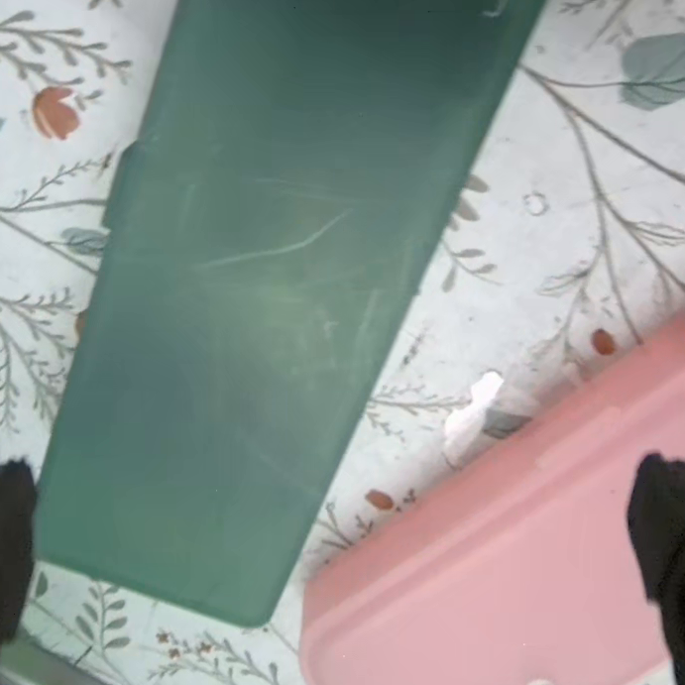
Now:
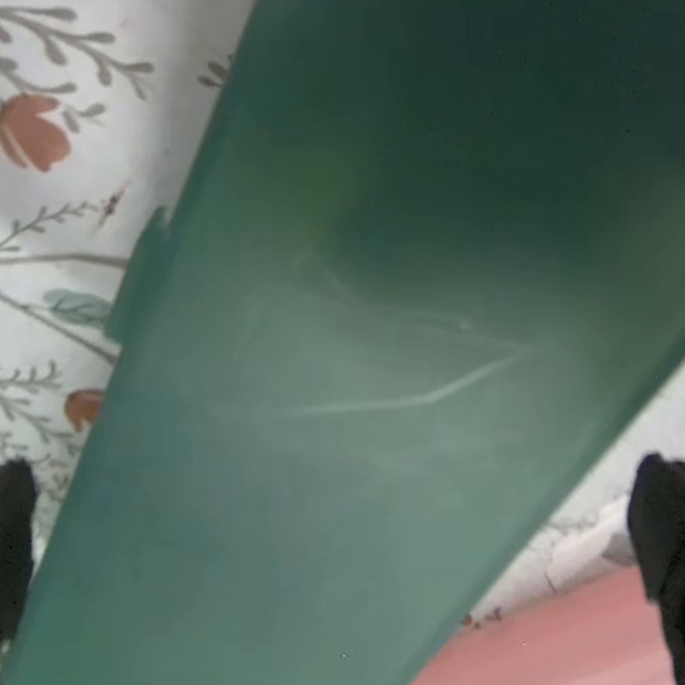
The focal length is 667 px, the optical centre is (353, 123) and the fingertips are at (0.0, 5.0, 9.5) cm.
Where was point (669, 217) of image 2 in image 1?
[422, 109]
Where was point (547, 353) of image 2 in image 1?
[369, 206]
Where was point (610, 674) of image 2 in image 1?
[487, 510]
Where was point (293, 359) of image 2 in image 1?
[215, 224]
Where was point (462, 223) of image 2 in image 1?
[303, 120]
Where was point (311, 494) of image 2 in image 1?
[234, 322]
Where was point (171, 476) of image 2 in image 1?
[144, 320]
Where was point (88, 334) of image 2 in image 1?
[92, 262]
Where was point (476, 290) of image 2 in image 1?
[321, 166]
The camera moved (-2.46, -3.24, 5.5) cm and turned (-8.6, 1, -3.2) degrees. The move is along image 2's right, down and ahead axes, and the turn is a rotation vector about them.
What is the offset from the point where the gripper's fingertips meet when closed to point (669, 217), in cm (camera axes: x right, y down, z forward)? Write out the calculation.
Match in image 1: (422, 109)
Lens distortion: small
Without the rotation = (422, 109) rotated by (8.6, -1, 3.2) degrees = (415, 12)
Shift in x = 415 − 669 = -254 px
Pixels from centre = 415 − 353 = 62 px
Depth = (focal length × move right − pixels from centre × move ahead) / shift = (667 × (-2.46) − 62 × 5.5) / (-254) = (-1640.82 − 341) / (-254) = -1981.82 / (-254) = 7.8 cm
Right of the camera = (x − centre x) × depth / focal length = (669 − 353) × 7.8 / 667 = 3.7 cm
Down from the camera = (y − centre y) × depth / focal length = (217 − 123) × 7.8 / 667 = 1.1 cm
From the fingertips = (right, down, depth) − fingertips = (3.7, 1.1, 7.8) − (0.0, 5.0, 9.5) = (3.7, -3.9, -1.7) cm
Would closing now pinch that exact spot? no
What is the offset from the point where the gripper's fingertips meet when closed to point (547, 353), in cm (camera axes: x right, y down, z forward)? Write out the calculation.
Match in image 1: (369, 206)
Lens distortion: small
Without the rotation = (369, 206) rotated by (8.6, -1, 3.2) degrees = (355, 106)
Shift in y = 106 − 353 = -247 px
Pixels from centre = 106 − 123 = -17 px
Depth = (focal length × move down − pixels from centre × move ahead) / shift = (667 × (-3.24) − (-17) × 5.5) / (-247) = (-2161.08 − (-93.5)) / (-247) = -2067.58 / (-247) = 8.4 cm
Right of the camera ≈ 2.5 cm
Down from the camera ≈ 2.7 cm
From the fingertips = (right, down, depth) − fingertips = (2.5, 2.7, 8.4) − (0.0, 5.0, 9.5) = (2.5, -2.3, -1.1) cm
Would closing now pinch that exact spot? no
